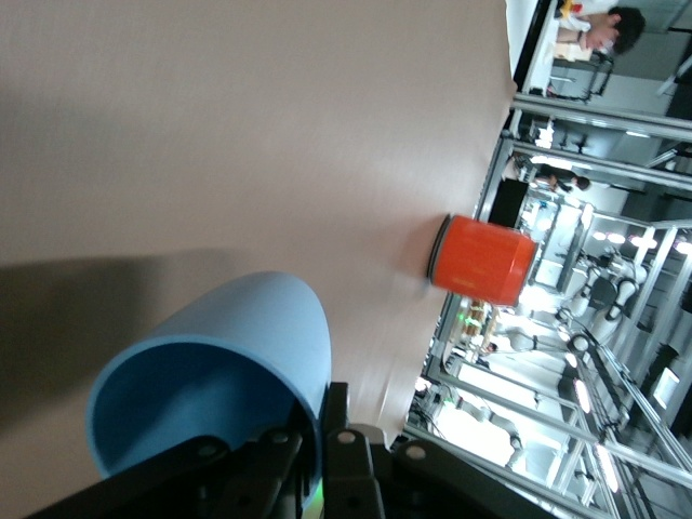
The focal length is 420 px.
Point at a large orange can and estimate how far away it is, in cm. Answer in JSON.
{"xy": [481, 260], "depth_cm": 92.5}
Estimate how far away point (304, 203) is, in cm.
34.7
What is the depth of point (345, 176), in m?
0.401
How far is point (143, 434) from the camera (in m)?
0.153
